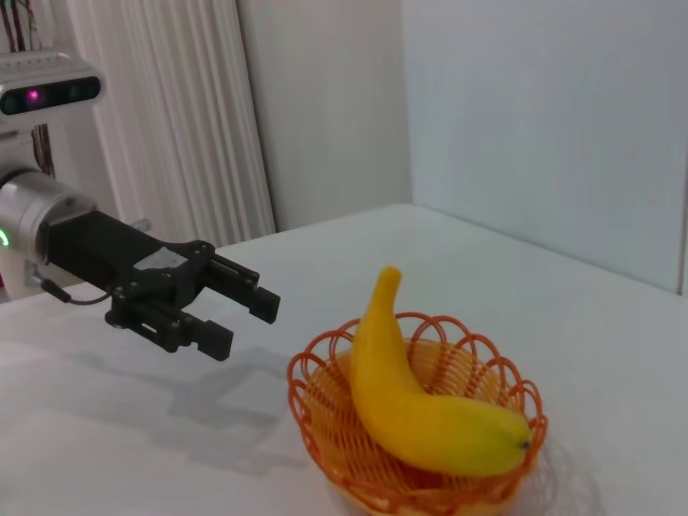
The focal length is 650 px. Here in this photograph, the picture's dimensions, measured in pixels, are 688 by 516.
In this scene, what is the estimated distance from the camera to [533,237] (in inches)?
25.95

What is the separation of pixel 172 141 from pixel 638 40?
50.97 inches

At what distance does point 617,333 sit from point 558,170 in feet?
0.64

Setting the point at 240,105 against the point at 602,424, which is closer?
the point at 602,424

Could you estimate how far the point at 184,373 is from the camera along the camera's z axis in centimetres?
49.3

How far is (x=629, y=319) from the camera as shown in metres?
0.49

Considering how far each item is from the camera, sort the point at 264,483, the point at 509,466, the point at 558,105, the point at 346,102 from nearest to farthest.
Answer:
the point at 509,466 < the point at 264,483 < the point at 558,105 < the point at 346,102

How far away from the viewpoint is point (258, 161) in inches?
70.66

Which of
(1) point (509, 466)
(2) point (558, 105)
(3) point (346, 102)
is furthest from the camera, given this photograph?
(3) point (346, 102)

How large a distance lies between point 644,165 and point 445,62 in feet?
0.90

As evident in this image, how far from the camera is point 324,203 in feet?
4.97

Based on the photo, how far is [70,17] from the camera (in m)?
1.41

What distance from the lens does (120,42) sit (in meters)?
1.47

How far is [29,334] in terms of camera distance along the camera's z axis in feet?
1.97

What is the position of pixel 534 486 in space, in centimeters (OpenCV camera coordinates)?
(9.3, 11.5, 33.3)

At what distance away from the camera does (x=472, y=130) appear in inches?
27.80

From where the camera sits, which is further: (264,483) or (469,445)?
(264,483)

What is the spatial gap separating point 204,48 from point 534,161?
116.0 cm

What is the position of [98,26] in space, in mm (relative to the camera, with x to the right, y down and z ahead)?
(-551, -509, 1433)

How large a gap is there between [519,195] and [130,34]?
3.712 feet

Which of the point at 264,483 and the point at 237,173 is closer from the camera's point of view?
the point at 264,483

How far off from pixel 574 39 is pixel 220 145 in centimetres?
126.9

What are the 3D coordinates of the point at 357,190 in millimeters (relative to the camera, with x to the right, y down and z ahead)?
(13, -140, 1319)
